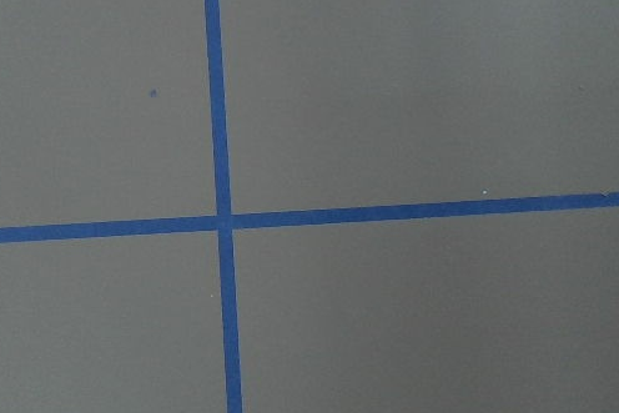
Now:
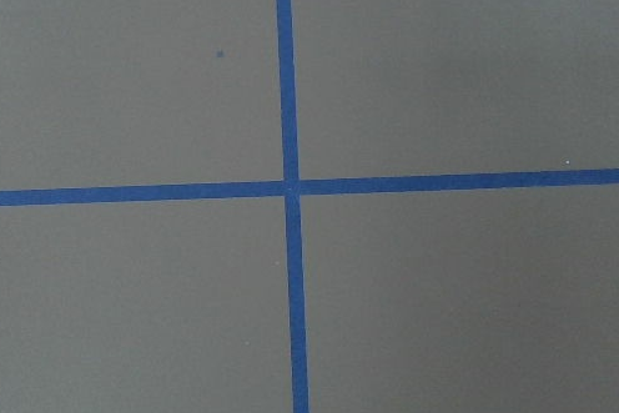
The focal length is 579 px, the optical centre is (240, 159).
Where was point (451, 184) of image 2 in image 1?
[375, 215]
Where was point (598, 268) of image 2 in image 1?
[513, 292]
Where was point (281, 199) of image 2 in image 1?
[214, 233]
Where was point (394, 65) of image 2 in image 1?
[321, 102]
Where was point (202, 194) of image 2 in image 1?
[138, 230]
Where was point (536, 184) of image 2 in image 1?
[454, 213]
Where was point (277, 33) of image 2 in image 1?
[208, 72]
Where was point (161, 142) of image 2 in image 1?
[96, 181]
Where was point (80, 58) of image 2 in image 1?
[14, 98]
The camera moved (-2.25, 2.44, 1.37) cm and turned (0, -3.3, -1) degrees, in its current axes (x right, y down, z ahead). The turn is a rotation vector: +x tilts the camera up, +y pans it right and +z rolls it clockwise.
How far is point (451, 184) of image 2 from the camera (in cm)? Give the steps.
In image 1: (375, 215)
Lens distortion: small
With the camera's turn undone = (375, 215) rotated by (0, 3.3, 1) degrees = (410, 219)
Parallax in x = 410 - 451 = -41 px
Pixels from centre = 410 - 240 = 170 px
Depth = (focal length * move right - pixels from centre * move ahead) / parallax = (579 * (-2.25) - 170 * 1.37) / (-41) = (-1302.75 - 232.9) / (-41) = -1535.65 / (-41) = 37.5 cm
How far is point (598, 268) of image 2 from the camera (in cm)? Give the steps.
In image 1: (513, 292)
Lens distortion: small
With the camera's turn undone = (513, 292) rotated by (0, 3.3, 1) degrees = (552, 301)
Parallax in x = 552 - 598 = -46 px
Pixels from centre = 552 - 240 = 312 px
Depth = (focal length * move right - pixels from centre * move ahead) / parallax = (579 * (-2.25) - 312 * 1.37) / (-46) = (-1302.75 - 427.44) / (-46) = -1730.19 / (-46) = 37.6 cm
